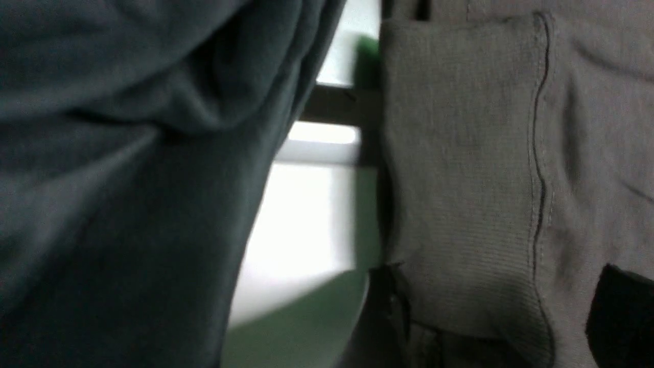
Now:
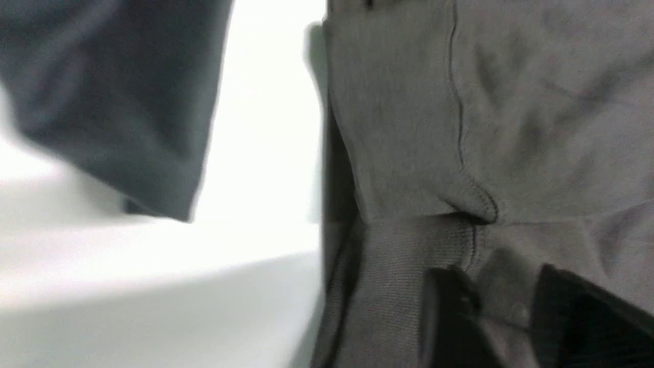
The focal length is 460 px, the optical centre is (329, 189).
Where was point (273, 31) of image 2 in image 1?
[304, 276]
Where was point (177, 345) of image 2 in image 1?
out of view
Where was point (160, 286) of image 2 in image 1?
out of view
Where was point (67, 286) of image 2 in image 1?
out of view
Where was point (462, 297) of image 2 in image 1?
on the gripper
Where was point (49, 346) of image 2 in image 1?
out of view
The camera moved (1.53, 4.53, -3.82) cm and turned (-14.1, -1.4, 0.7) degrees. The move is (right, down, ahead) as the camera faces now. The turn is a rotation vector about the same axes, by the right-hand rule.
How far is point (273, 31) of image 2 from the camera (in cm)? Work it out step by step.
Same point in image 1: (304, 276)
Lens distortion: small
Corrected for the turn = (304, 276) rotated by (14.1, 1.4, -0.7) degrees = (316, 162)
Shift in y = 162 - 31 = 131 px
Pixels from centre = 162 - 189 = -27 px
Depth = (focal length * move down - pixels from centre * move ahead) / shift = (460 * 4.53 - (-27) * (-3.82)) / 131 = (2083.8 - 103.14) / 131 = 1980.66 / 131 = 15.1 cm
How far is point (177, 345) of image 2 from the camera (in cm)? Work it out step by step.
Same point in image 1: out of view, so can't triangulate
Estimated depth ≈ 14.9 cm
